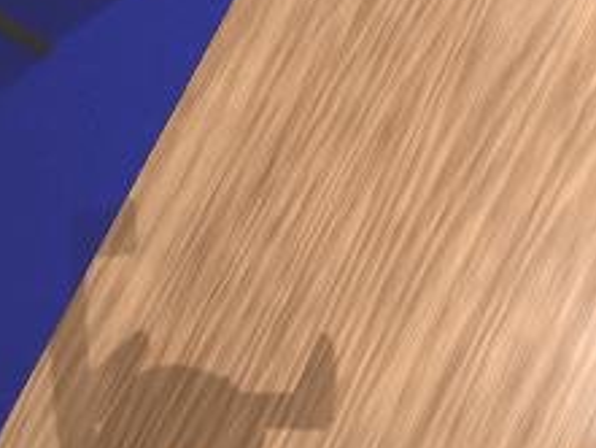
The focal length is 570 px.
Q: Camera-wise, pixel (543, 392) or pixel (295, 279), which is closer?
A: pixel (543, 392)
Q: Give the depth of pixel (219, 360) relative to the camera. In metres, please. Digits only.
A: 0.377
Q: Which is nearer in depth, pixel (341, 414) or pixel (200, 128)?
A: pixel (341, 414)
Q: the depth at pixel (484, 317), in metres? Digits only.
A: 0.326
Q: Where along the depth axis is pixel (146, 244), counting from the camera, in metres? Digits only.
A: 0.408
